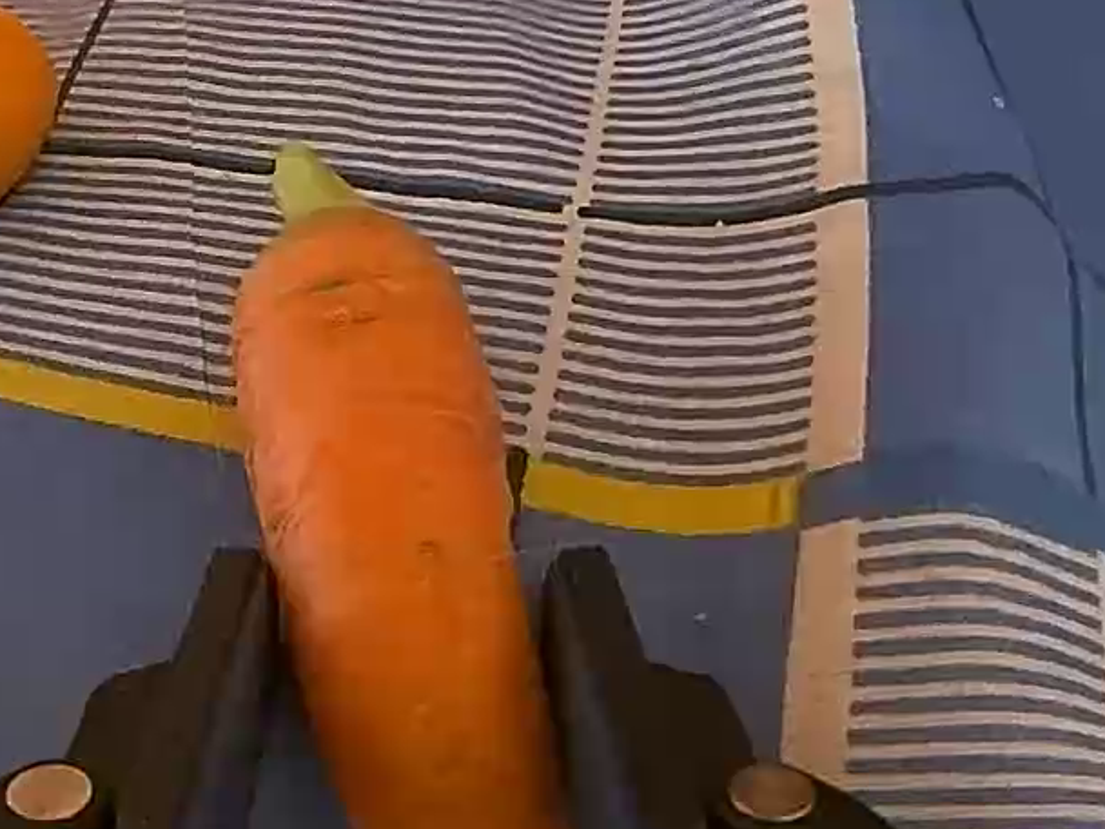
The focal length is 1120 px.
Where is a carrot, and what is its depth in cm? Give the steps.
Location: (358, 363)
Edge pixels: (293, 658), (524, 594)
Apparent span = sqrt((524 - 293)^2 + (658 - 594)^2) = 240 px
Real span: about 2.4 cm
Distance from the camera = focal length * real span / apparent span = 1120 * 2.4 / 240 = 11.2 cm
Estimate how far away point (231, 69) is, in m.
0.19
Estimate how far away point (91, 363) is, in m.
0.16
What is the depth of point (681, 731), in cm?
8.5
